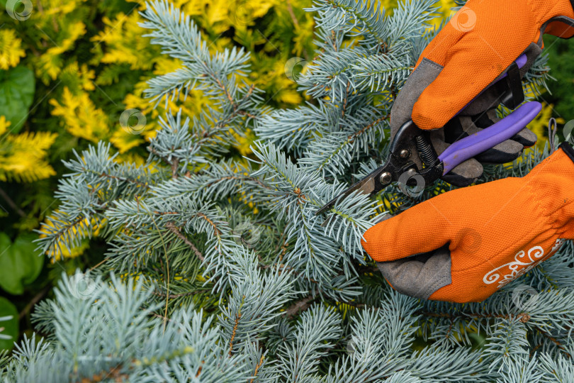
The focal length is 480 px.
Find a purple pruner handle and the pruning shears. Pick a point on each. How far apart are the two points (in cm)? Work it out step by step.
Purple pruner handle: pixel (489, 136), depth ~ 37.6 cm
Pruning shears: pixel (428, 156), depth ~ 38.2 cm
Gap in the image plane ~ 4.8 cm
Depth gap = 38.2 - 37.6 = 0.6 cm
Total distance = sqrt(gap in the image plane**2 + depth gap**2) = sqrt(4.8**2 + 0.6**2) = 4.8 cm
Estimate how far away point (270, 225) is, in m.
0.463
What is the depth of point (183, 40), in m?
0.445
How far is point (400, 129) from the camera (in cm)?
37.4
